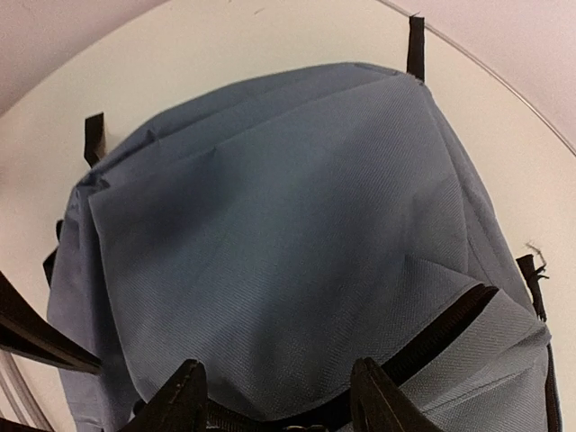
- distance from camera to point (500, 354)? I need it in centimeters.
- 11.2 cm.
- Between point (433, 42) and point (326, 94), what's the distance? I need it in centimeters.
- 34.0 cm.
- Relative to the camera, is point (24, 216) farther off than point (133, 294)? Answer yes or no.
- Yes.
- Distance from camera: which is greater, point (433, 42) or point (326, 94)?
- Point (433, 42).
- Can you estimate how far point (133, 294) is from point (500, 354)? I need it in centimeters.
- 19.1 cm.
- Compute the depth of point (50, 77) in camera coordinates. I need it in centimeters.
- 35.4 cm.
